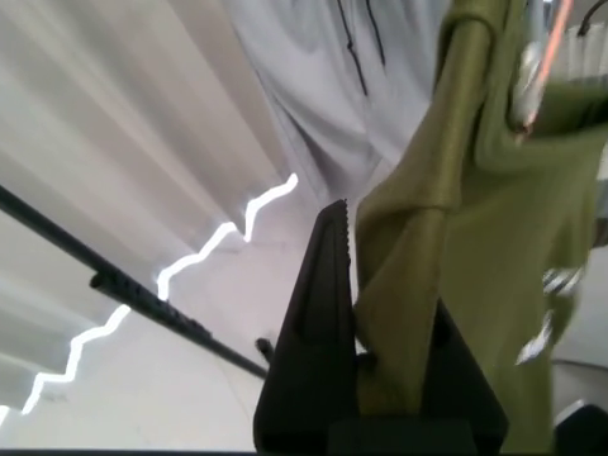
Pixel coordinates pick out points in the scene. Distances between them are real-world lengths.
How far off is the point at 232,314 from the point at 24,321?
631mm

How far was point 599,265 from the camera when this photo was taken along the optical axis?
1.04 m

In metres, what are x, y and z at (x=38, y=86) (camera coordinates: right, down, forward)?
(-0.608, -0.324, 0.947)

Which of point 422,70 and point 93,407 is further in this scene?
point 93,407

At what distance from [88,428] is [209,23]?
1.26m

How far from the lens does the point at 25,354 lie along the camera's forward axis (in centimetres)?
129.9

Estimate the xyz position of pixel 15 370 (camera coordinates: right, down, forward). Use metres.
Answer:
(-0.918, 0.455, 1.314)

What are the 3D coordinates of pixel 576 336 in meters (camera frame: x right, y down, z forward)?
(0.678, 0.269, 0.978)

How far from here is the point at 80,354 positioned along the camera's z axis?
1.43m

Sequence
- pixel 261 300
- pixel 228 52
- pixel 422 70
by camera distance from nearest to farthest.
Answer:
pixel 422 70 → pixel 228 52 → pixel 261 300

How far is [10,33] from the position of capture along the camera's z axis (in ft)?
2.83

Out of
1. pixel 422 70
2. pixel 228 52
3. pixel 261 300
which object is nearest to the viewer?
pixel 422 70

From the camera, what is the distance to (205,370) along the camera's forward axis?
126.3 cm

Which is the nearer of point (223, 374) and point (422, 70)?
point (422, 70)

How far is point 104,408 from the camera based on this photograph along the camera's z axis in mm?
1302

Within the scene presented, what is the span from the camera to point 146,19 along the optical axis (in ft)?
3.24

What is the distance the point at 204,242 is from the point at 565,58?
1.23 metres

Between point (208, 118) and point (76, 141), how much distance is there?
0.36 m

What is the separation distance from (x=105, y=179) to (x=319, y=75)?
30.88 inches

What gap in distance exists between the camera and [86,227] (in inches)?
48.04

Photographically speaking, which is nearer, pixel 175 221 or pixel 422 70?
pixel 422 70

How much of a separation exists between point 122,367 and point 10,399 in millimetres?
379

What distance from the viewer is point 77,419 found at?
4.301 feet
